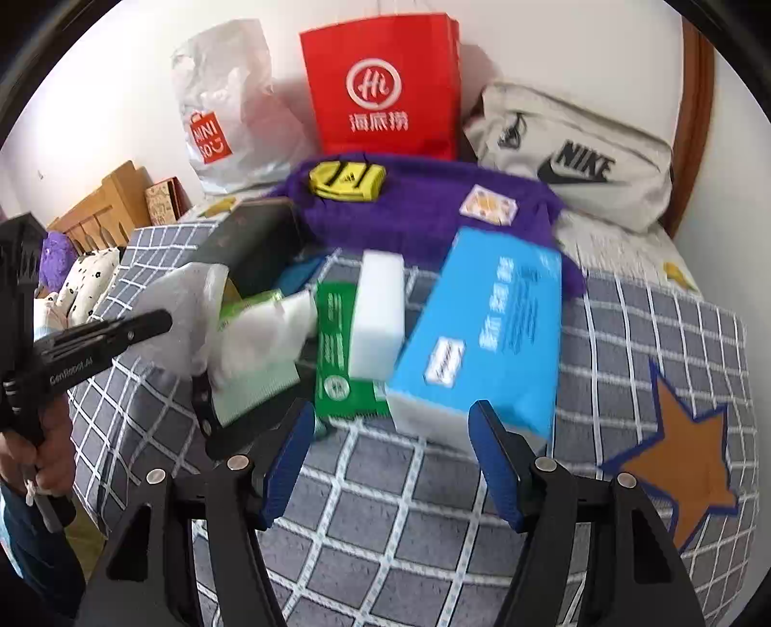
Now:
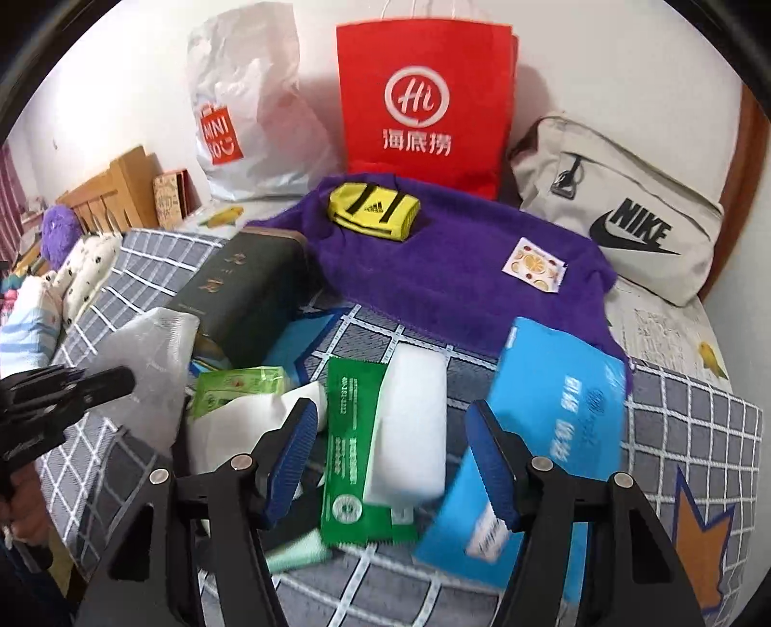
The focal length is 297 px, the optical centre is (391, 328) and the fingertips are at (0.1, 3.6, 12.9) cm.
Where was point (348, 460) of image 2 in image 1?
[336, 352]
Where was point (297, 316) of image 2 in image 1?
[290, 263]
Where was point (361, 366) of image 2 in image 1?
[344, 287]
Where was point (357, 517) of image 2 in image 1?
[346, 394]
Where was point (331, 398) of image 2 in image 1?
[321, 310]
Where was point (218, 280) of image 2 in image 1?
[226, 237]
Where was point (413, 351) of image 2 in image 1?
[377, 256]
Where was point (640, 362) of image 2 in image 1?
[592, 271]
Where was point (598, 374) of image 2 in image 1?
[531, 256]
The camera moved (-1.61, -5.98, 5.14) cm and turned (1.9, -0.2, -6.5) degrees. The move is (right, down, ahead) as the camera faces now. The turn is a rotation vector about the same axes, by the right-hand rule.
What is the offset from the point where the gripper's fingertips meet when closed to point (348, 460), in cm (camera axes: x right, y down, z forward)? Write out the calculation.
In image 1: (336, 352)
Lens distortion: too large to triangulate
Depth ≈ 16.4 cm
Right of the camera ≈ -2.6 cm
Down from the camera ≈ 7.9 cm
Offset = (right, down, depth) - fingertips = (-2.6, 7.9, 16.4) - (0.1, 3.6, 12.9) = (-2.7, 4.3, 3.5) cm
Would closing now pinch that exact spot? no
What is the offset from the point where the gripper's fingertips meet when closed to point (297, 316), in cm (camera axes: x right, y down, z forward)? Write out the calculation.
In image 1: (290, 263)
Lens distortion: too large to triangulate
Depth ≈ 25.2 cm
Right of the camera ≈ -8.3 cm
Down from the camera ≈ -1.0 cm
Offset = (right, down, depth) - fingertips = (-8.3, -1.0, 25.2) - (0.1, 3.6, 12.9) = (-8.4, -4.6, 12.3) cm
Would closing now pinch that exact spot? no
